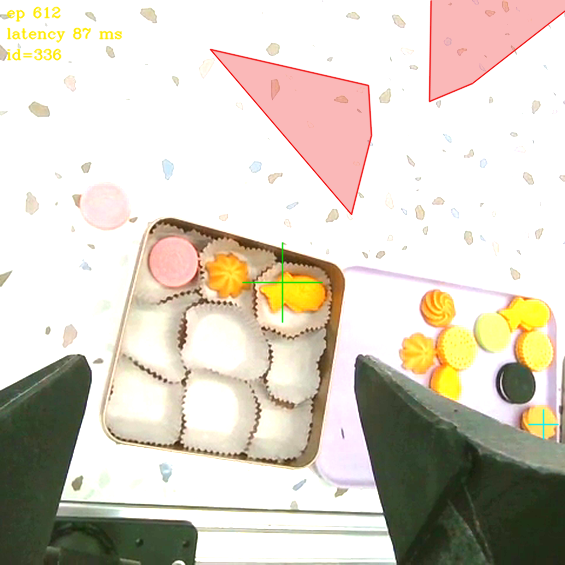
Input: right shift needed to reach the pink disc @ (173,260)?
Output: Nope
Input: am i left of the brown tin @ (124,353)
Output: Nope
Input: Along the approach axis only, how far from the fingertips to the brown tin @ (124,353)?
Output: 0.141 metres
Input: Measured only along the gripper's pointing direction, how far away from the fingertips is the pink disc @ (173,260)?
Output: 0.207 metres
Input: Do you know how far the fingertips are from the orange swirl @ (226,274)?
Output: 0.278 metres
